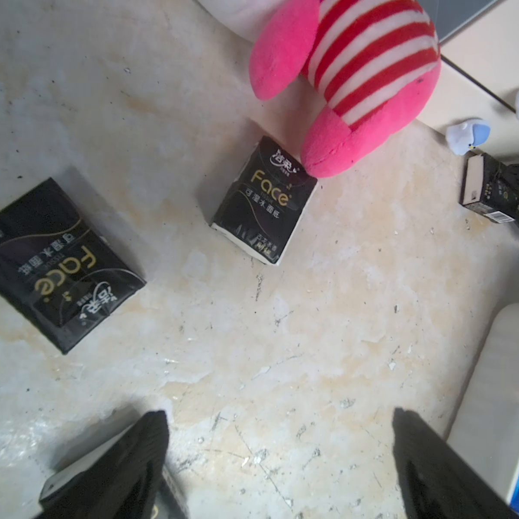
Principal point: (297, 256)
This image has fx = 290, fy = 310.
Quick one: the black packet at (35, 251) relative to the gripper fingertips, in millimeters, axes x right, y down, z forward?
(-113, -55, 35)

